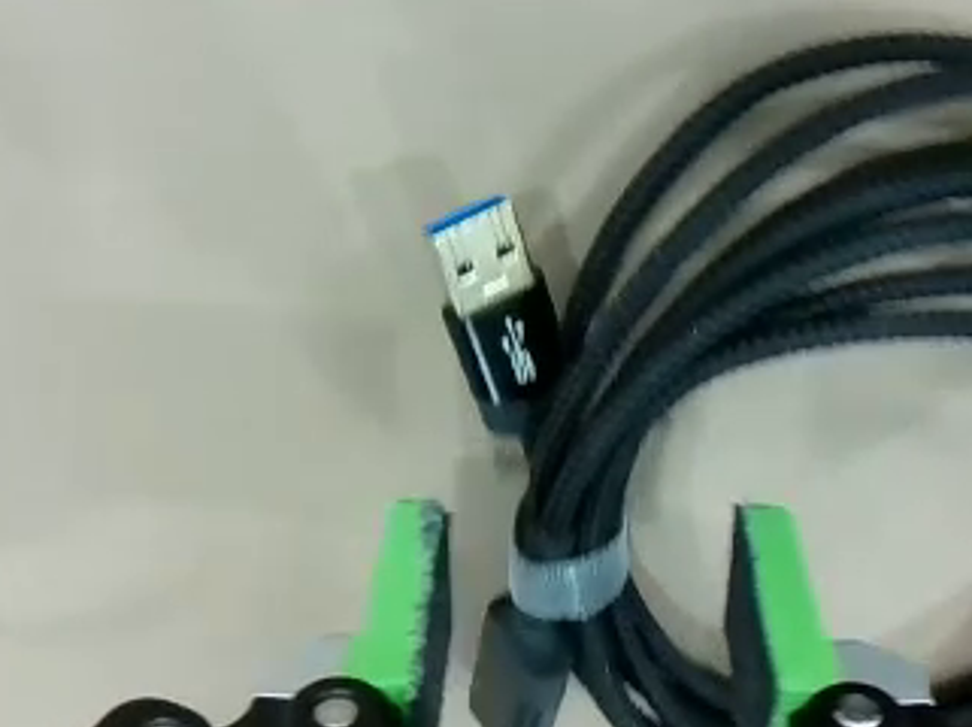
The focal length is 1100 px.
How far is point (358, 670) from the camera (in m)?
0.111
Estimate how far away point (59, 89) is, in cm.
14.9
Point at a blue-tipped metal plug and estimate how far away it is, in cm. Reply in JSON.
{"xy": [492, 298], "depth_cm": 14.9}
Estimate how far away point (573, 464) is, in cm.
15.1
